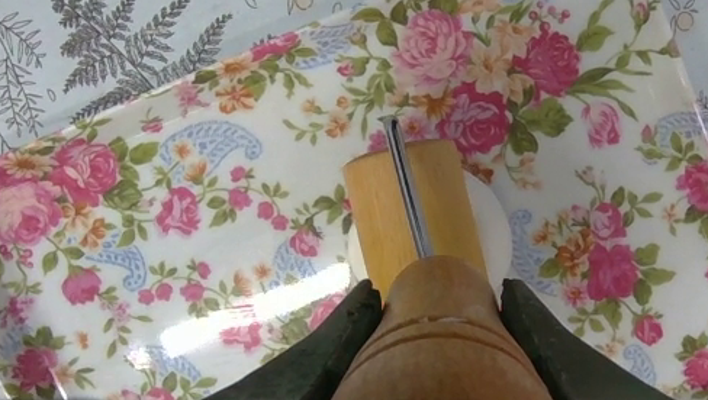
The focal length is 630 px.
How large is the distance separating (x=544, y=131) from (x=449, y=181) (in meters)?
0.07

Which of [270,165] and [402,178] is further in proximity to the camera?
[270,165]

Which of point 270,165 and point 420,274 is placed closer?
point 420,274

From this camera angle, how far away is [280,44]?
0.25m

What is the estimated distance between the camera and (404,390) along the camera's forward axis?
7.4cm

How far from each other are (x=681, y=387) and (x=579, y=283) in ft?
0.22

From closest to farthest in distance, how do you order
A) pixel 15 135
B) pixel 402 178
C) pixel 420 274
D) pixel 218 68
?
pixel 420 274 < pixel 402 178 < pixel 218 68 < pixel 15 135

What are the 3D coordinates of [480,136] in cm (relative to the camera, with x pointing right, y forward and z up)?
(5.2, 25.5, 2.6)

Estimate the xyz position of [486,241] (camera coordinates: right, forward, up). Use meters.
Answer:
(0.055, 0.253, -0.017)

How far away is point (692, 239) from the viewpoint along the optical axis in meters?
0.25

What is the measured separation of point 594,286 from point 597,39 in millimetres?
103

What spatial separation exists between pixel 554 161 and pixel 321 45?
0.10m

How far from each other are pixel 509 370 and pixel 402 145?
0.417ft

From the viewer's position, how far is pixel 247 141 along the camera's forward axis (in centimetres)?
26.3

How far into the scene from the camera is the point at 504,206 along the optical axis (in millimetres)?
256

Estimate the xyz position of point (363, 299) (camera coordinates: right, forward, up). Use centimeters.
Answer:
(0.2, 13.1, -2.1)

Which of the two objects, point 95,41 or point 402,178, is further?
point 95,41

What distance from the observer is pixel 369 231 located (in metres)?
0.20

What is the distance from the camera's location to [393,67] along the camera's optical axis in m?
0.26

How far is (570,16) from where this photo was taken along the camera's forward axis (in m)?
0.25

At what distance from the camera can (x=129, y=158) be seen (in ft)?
0.88

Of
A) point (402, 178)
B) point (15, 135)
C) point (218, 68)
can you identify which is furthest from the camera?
point (15, 135)

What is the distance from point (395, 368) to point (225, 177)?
19.6cm
